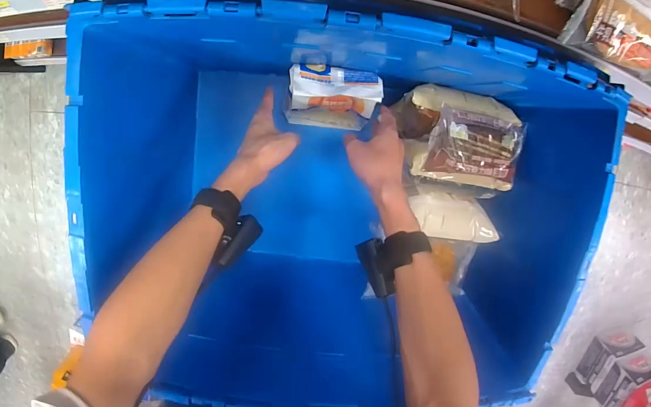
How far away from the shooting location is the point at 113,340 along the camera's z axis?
0.237m

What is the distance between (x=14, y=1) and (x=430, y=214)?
2.047ft

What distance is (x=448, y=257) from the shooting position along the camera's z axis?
1.920 feet

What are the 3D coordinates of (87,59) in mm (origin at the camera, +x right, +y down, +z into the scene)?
(-206, -127, 248)

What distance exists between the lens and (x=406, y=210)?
39.0 centimetres

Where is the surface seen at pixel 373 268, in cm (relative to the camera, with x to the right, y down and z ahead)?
(5.6, 7.4, 41.1)

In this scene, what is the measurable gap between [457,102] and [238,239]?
35.2 cm

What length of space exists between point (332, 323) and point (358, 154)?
25.6 cm

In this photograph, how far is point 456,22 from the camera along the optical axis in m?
0.273

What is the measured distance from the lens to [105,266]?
1.111 ft

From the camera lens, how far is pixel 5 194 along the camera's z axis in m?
1.013

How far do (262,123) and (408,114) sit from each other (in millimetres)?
230

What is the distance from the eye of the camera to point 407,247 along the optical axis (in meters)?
0.367

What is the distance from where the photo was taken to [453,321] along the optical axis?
329 millimetres

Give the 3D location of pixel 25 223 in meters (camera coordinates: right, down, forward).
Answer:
(-1.159, 0.106, 1.055)

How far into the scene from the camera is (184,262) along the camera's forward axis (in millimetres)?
312

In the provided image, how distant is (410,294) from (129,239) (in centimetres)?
32.2

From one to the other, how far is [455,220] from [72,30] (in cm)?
54.0
